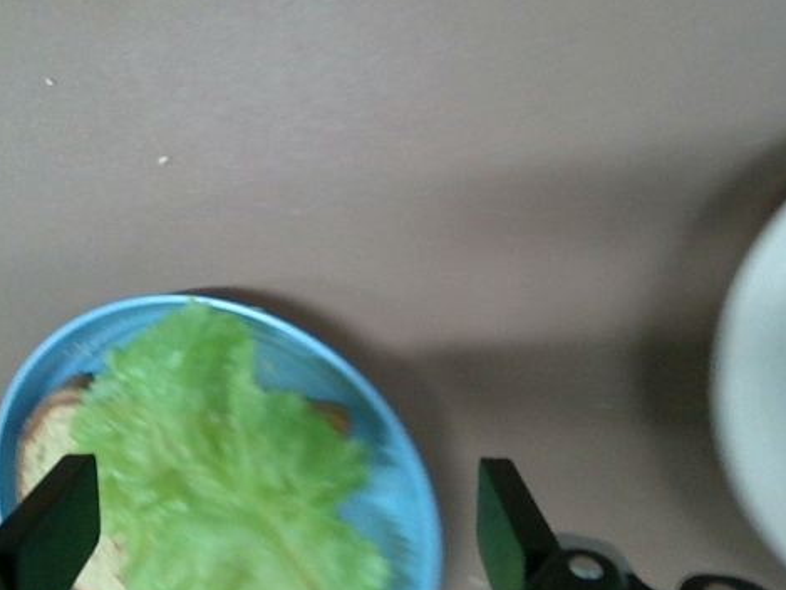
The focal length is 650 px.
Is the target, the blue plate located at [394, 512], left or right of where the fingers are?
right
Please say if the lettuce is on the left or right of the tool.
left
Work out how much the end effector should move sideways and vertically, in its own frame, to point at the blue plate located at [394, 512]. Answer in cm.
right: 3.4 cm / down: 6.0 cm
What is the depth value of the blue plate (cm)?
25.7 cm
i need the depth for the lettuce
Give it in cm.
24.7 cm
